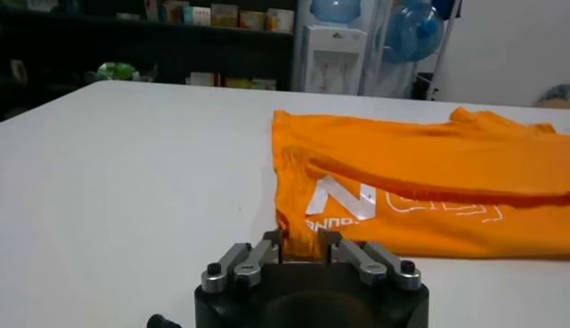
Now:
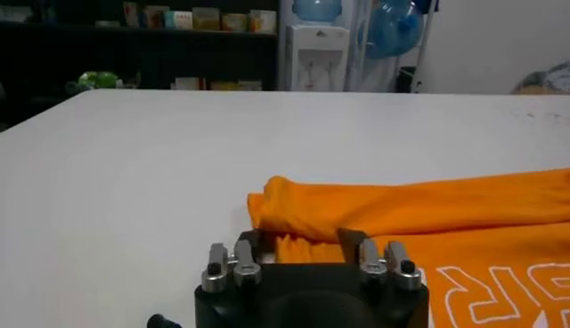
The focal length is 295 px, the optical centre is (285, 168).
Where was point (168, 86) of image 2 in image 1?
[183, 81]
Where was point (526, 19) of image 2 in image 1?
[553, 29]
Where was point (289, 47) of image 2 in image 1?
[305, 48]
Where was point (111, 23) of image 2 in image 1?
[132, 16]
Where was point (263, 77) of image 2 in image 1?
[277, 77]
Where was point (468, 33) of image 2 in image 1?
[489, 41]
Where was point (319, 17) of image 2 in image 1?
[336, 18]
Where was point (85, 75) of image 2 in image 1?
[104, 65]
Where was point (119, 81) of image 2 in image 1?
[136, 73]
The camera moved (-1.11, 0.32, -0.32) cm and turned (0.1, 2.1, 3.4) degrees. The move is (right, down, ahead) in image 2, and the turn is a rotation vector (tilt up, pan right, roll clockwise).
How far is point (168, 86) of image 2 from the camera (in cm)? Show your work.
Same point in image 1: (183, 81)
Lens distortion: small
Corrected for the turn = (183, 81) rotated by (-0.1, -2.1, -3.4) degrees = (166, 87)
Disparity in x = 166 - 168 = -2 px, too small to triangulate
Depth by eye ≈ 182.3 cm
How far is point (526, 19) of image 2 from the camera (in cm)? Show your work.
Same point in image 1: (553, 29)
Lens distortion: small
Corrected for the turn = (553, 29) rotated by (-0.1, -2.1, -3.4) degrees = (525, 19)
Disparity in x = 525 - 526 = -1 px, too small to triangulate
Depth by eye ≈ 185.2 cm
